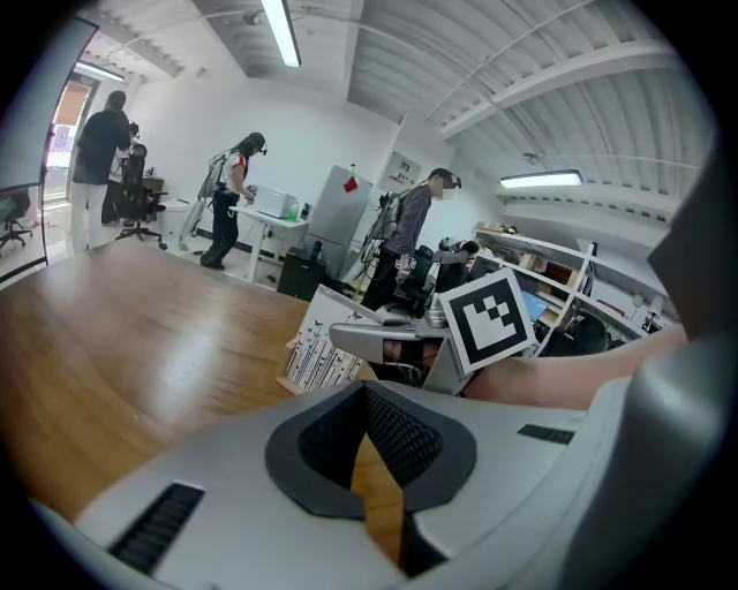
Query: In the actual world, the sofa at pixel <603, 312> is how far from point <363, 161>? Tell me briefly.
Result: I'd need a view that shows the sofa, and this one doesn't.
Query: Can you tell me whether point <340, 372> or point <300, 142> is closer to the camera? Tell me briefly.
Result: Point <340, 372>, by the look of it.
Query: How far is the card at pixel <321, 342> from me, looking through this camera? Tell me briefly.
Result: That's 0.21 m.
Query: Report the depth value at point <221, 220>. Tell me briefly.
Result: It's about 1.47 m away.
